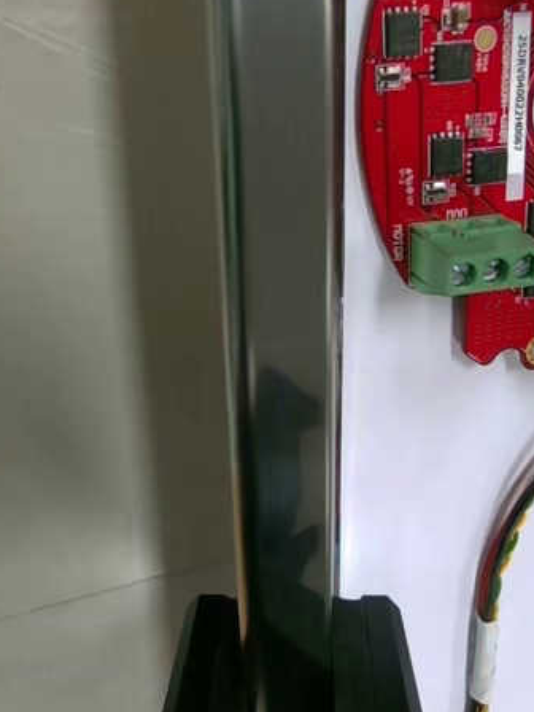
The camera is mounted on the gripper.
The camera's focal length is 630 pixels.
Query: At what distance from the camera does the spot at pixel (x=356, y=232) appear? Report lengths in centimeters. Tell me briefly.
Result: The spot at pixel (x=356, y=232) sits 10.6 centimeters from the camera.
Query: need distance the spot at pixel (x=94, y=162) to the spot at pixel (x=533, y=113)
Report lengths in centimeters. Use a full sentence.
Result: The vector from the spot at pixel (x=94, y=162) to the spot at pixel (x=533, y=113) has a length of 7.5 centimeters.
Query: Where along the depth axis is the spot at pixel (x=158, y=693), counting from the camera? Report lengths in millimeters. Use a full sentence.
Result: The range from the camera to the spot at pixel (x=158, y=693) is 129 millimeters.
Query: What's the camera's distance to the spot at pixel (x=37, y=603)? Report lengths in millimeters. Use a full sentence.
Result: Along the camera's viewing axis, the spot at pixel (x=37, y=603) is 112 millimeters out.
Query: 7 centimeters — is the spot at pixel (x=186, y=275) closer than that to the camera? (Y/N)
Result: N
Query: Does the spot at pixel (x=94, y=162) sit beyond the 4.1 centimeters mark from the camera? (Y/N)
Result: Y
